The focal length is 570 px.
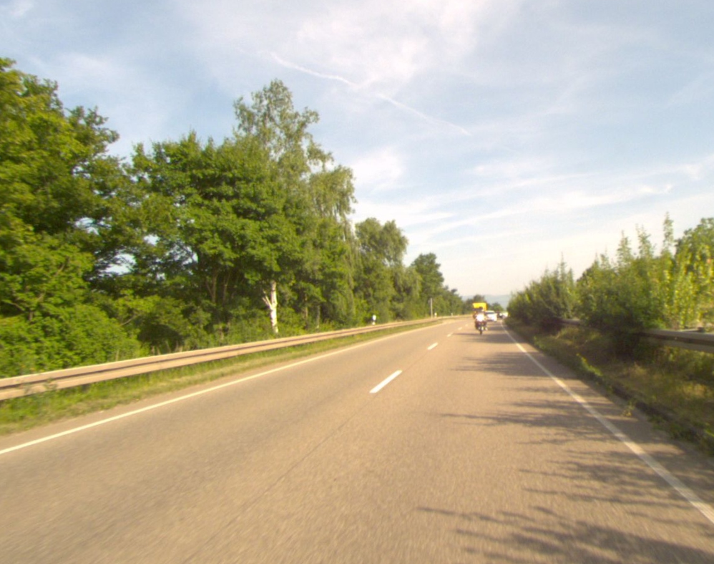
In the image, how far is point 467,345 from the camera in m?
24.3

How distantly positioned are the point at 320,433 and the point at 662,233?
803 centimetres

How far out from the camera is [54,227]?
1974cm

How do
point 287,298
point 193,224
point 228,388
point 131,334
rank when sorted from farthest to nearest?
point 287,298
point 193,224
point 131,334
point 228,388

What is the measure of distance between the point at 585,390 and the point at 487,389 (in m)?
1.97

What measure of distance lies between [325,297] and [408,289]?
2984 cm

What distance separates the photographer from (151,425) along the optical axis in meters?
9.64

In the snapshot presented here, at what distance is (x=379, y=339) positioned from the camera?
3314 centimetres

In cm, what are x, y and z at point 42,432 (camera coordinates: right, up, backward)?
(-450, -226, -943)

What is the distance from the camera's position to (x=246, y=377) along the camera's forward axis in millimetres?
16063

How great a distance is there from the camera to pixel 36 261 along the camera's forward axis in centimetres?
1504

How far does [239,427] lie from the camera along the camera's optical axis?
8983 mm

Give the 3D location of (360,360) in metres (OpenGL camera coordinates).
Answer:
(0.27, -2.70, -19.78)

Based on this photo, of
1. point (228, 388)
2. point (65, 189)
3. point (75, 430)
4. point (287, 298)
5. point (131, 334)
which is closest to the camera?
point (75, 430)

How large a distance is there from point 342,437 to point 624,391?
191 inches

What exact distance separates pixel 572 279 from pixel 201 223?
14.9 m

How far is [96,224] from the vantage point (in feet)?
67.8

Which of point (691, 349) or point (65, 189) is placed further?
point (65, 189)

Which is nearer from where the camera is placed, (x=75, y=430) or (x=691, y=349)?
(x=691, y=349)

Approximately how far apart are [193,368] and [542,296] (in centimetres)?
1730

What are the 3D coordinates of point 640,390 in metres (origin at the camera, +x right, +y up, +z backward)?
(4.85, -1.85, -8.87)

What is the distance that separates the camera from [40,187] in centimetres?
1815

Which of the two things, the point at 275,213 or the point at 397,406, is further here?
the point at 275,213
